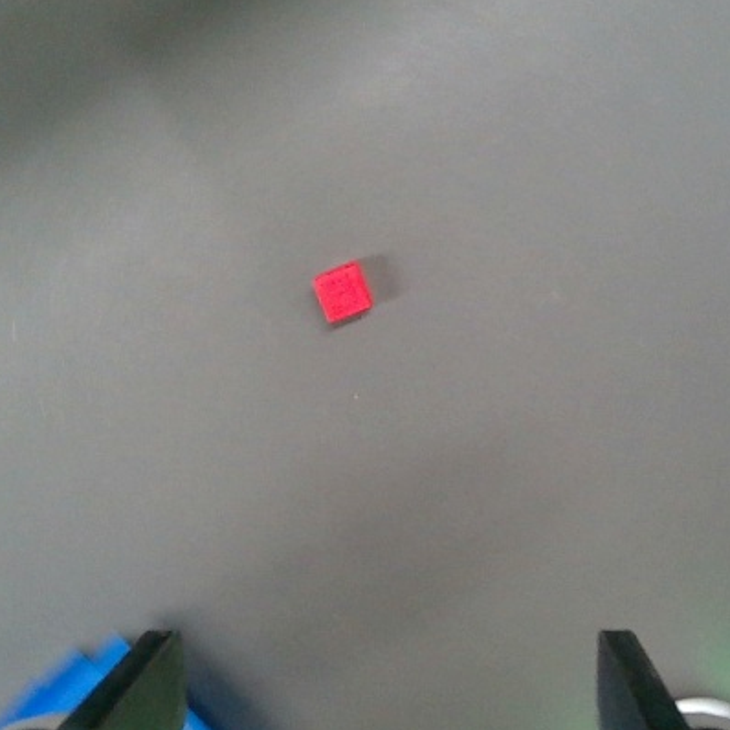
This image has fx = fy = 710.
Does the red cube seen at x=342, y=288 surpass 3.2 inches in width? no
